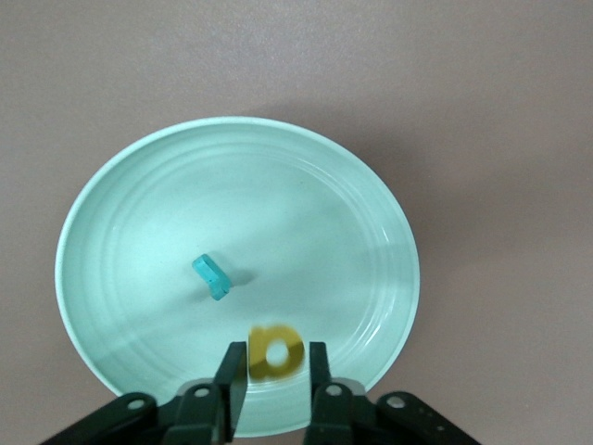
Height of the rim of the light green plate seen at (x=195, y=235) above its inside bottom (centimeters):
1.9
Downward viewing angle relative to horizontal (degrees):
72
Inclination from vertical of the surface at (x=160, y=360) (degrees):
70
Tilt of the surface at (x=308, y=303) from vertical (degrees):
87
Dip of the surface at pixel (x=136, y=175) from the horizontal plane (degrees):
32
